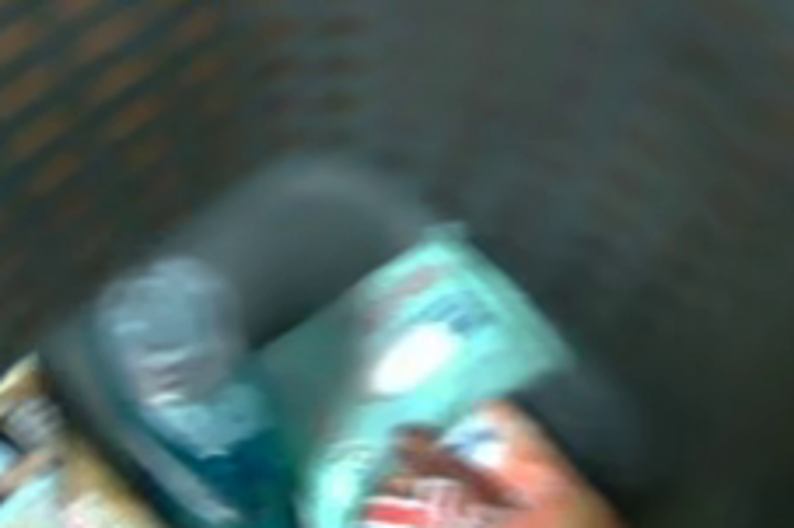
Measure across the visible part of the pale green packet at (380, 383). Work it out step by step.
Actual size ≈ 11.2 cm
Edge pixels: (295, 449), (508, 284)
Size in pixels = √((508 - 295)² + (449 - 284)²) = 269 px
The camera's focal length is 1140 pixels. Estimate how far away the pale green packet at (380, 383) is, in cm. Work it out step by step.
Distance from the camera = focal length × actual size / size in pixels = 1140 × 11.2 / 269 = 47.5 cm
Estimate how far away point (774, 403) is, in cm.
40.4
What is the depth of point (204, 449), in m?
0.333
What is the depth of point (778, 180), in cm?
34.9
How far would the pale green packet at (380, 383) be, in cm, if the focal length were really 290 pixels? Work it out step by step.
Distance from the camera = focal length × actual size / size in pixels = 290 × 11.2 / 269 = 12.1 cm
